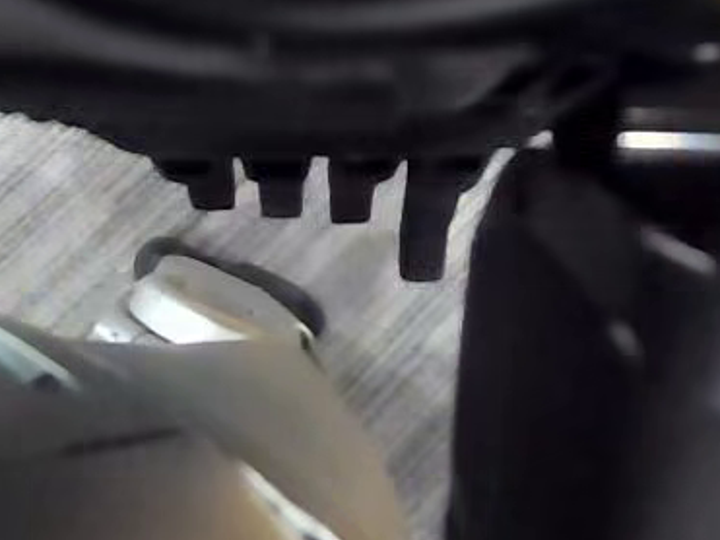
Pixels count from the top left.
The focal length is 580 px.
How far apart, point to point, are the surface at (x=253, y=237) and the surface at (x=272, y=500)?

about 451 millimetres

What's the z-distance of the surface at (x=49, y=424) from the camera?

about 84 millimetres

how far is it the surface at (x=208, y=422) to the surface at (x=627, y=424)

about 102 millimetres

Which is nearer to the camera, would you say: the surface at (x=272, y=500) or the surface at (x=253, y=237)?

the surface at (x=272, y=500)

